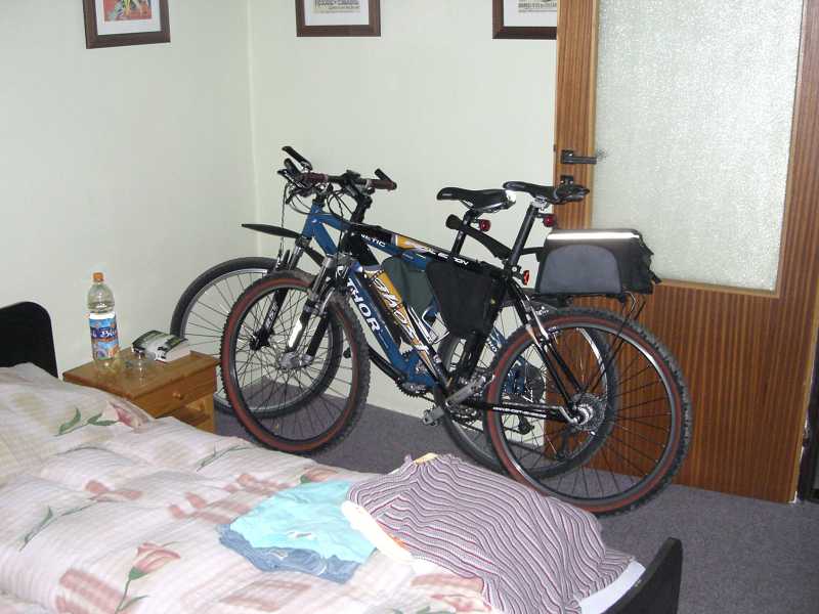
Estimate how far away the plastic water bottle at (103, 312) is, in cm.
289.9
